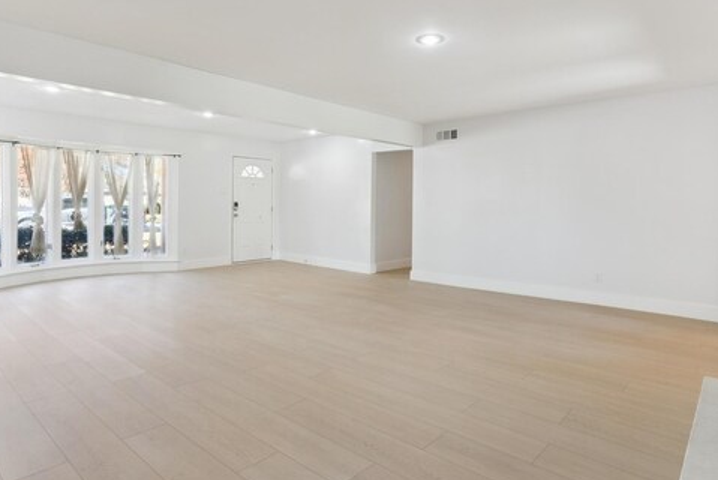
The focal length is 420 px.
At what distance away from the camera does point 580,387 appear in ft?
9.99

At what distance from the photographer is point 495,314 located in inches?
197

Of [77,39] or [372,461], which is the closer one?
[372,461]

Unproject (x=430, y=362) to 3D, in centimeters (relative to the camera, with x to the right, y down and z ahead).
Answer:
(60, 99, 355)

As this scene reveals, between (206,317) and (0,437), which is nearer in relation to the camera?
(0,437)

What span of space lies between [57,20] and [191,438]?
2.99 meters

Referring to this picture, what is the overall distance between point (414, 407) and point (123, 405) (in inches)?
73.3

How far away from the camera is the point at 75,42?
3311 mm

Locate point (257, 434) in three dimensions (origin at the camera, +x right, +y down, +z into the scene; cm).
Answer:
(-57, 108, 249)

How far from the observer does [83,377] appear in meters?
3.27

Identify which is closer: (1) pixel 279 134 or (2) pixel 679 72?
(2) pixel 679 72

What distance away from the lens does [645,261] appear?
4.99m

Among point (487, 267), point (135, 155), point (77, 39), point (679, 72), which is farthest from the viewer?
point (135, 155)

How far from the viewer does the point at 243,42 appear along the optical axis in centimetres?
336

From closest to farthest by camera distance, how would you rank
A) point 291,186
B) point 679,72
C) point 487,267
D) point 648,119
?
point 679,72
point 648,119
point 487,267
point 291,186

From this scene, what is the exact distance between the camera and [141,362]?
11.7 ft

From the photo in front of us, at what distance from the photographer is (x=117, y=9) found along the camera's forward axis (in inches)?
110

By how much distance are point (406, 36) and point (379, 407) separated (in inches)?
106

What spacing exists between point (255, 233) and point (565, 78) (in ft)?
22.7

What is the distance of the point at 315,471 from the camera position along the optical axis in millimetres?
2147

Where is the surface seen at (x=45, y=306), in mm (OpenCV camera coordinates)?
(-3823, 793, 5318)

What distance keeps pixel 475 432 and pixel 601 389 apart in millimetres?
1163

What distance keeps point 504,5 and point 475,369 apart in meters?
2.65
